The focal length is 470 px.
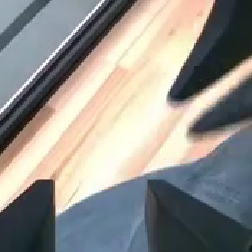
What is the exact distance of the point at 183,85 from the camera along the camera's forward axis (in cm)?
26.3

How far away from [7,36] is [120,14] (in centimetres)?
148.1

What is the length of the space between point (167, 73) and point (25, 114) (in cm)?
15.1

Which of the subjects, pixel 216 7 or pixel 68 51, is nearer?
pixel 216 7

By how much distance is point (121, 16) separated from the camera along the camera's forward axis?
544 millimetres

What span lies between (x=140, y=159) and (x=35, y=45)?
4.974ft

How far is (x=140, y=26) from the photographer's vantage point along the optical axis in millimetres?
531

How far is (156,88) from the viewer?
474 millimetres

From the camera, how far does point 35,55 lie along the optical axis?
181.8 centimetres

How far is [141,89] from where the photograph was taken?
47.6cm

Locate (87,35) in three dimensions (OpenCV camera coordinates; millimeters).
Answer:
(-45, -100, 515)

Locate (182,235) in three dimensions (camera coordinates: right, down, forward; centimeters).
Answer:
(0.9, 1.9, 8.2)

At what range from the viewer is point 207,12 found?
20.70 inches

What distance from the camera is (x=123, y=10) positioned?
0.54m

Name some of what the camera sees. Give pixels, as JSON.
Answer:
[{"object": "hat", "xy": [229, 205]}]

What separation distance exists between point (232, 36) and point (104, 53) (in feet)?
0.91
